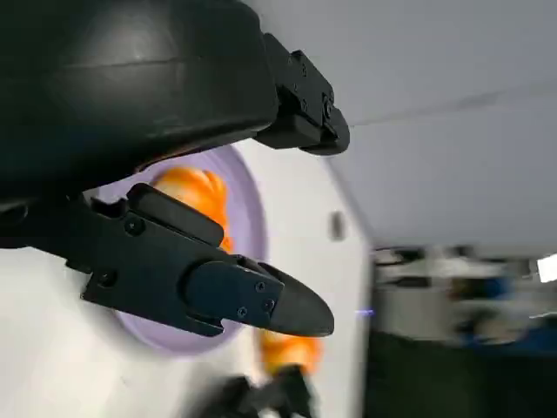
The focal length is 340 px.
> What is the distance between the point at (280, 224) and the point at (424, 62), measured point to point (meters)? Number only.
0.262
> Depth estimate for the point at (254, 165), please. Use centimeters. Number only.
40.8
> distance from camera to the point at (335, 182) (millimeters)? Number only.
610
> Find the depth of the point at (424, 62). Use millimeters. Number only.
406
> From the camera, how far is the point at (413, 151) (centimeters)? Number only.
52.5
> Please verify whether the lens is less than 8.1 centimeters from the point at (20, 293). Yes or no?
no
